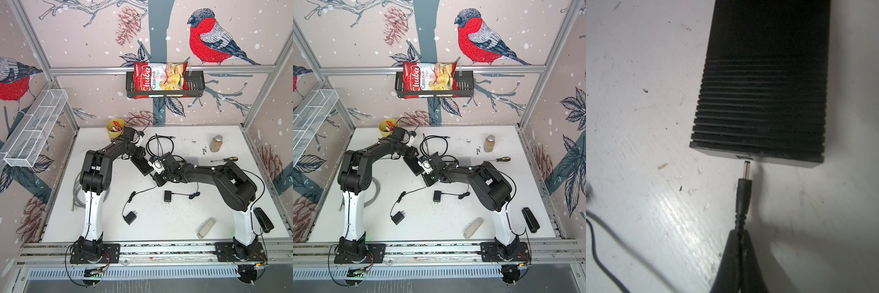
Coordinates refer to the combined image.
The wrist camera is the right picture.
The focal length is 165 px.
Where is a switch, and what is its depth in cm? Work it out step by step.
Position in the image: (761, 88)
Endpoints: (702, 76), (827, 82)
Size in pixels = sqrt((827 - 702)^2 + (82 - 76)^2) = 125 px
Actual size: about 6.5 cm
Distance from the camera = focal length * actual size / size in pixels = 165 * 6.5 / 125 = 8.6 cm
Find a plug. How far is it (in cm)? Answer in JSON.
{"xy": [743, 193], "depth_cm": 9.3}
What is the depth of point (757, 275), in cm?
6.3
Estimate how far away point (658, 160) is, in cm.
12.1
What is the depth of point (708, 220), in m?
0.106
